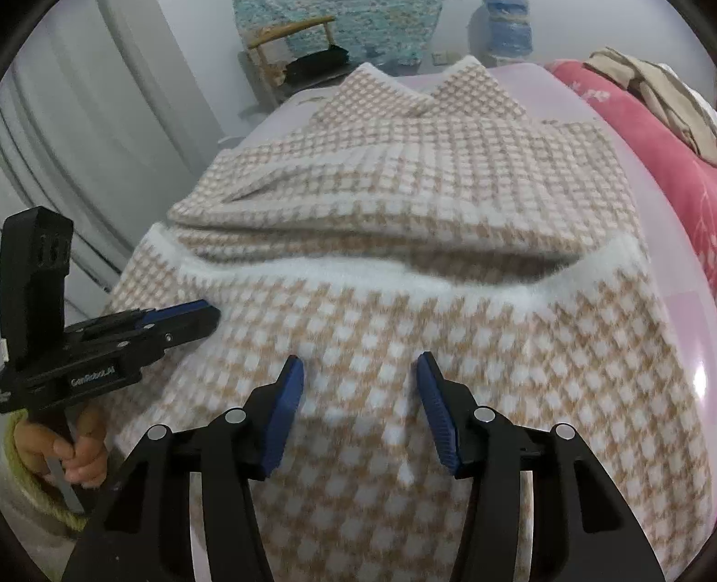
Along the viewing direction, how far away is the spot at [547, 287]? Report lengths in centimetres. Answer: 12.2 centimetres
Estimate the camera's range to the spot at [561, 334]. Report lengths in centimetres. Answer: 11.1 centimetres
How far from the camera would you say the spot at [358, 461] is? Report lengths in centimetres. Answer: 10.5 centimetres
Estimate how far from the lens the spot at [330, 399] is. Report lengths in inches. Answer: 4.8 inches
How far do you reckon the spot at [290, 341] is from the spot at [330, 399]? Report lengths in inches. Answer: 1.5 inches
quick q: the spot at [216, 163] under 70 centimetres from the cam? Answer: yes
